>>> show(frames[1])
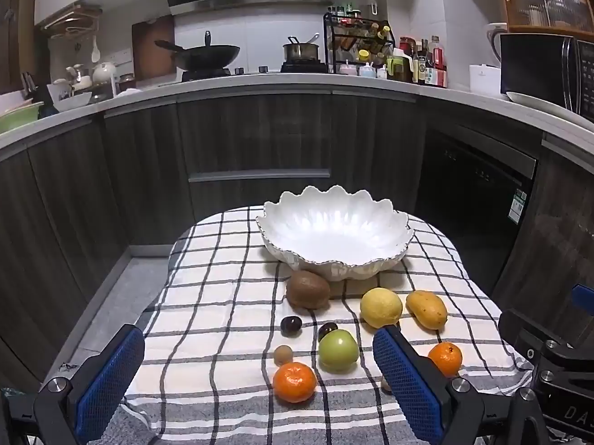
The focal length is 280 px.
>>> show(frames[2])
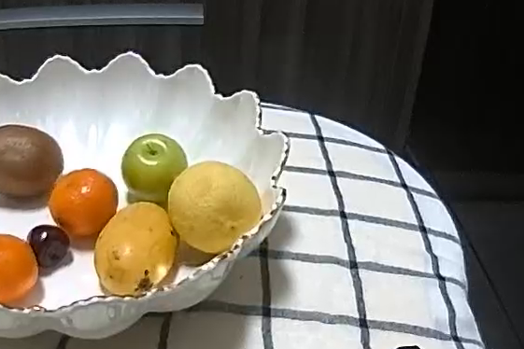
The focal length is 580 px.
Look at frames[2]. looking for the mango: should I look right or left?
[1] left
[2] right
1
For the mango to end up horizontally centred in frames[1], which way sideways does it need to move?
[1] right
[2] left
2
